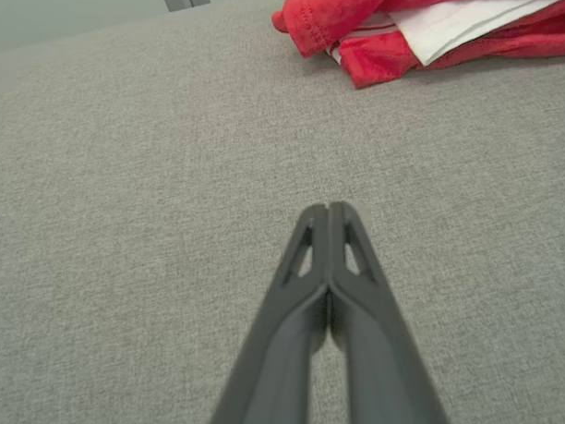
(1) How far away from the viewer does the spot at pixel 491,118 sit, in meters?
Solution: The distance from the camera to the spot at pixel 491,118 is 0.221m.
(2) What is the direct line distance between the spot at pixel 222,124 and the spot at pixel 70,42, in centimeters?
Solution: Straight-line distance, the spot at pixel 222,124 to the spot at pixel 70,42: 23.9cm.
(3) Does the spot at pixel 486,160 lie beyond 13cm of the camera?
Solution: Yes
